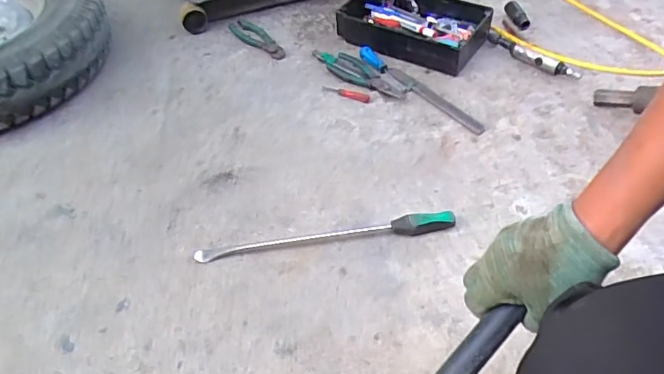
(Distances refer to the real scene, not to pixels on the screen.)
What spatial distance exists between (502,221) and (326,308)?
0.989 ft

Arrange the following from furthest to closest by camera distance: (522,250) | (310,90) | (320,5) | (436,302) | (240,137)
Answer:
(320,5)
(310,90)
(240,137)
(436,302)
(522,250)

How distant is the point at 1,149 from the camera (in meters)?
0.870

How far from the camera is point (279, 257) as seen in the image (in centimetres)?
73.6

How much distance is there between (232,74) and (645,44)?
862 mm

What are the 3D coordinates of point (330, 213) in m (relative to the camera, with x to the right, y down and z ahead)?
(-0.003, 0.040, 0.783)

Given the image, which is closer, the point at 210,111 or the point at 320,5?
the point at 210,111

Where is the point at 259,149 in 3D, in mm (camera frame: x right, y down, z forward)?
(-125, -63, 888)

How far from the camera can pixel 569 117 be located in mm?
938

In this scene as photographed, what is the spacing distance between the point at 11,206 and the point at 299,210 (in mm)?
448

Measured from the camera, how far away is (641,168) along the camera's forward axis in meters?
0.390

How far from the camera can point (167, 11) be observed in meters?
1.149

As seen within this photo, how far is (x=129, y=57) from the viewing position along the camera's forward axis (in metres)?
1.060

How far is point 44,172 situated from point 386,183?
0.553 metres

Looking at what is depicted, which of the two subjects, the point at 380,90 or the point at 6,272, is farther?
the point at 380,90

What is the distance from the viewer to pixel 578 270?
409 millimetres

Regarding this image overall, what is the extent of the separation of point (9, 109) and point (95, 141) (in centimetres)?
14.5

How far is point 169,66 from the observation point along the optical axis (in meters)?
1.062

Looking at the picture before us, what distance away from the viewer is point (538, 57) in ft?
3.366

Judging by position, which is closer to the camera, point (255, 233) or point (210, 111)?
point (255, 233)

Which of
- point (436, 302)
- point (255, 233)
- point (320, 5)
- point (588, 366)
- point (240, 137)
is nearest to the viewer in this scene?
point (588, 366)

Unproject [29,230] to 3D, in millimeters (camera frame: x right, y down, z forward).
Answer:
(-452, 65, 775)

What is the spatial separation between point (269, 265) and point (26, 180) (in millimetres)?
435
